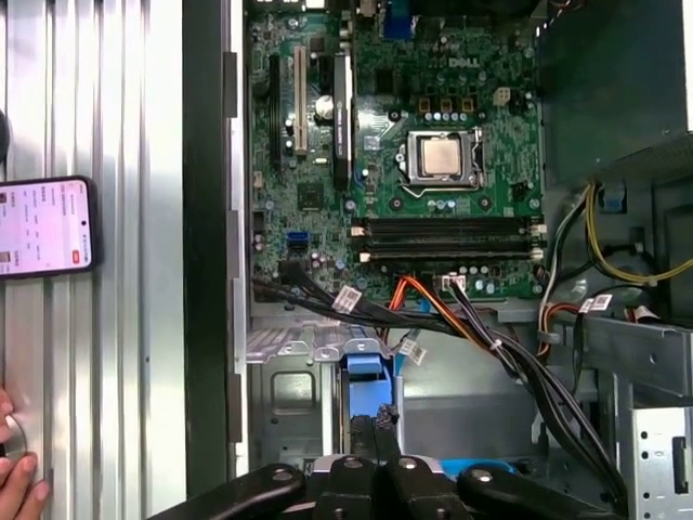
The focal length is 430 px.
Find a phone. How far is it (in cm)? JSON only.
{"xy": [43, 225], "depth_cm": 34.8}
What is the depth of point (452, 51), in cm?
36.4
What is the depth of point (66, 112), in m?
0.364
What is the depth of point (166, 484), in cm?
36.0
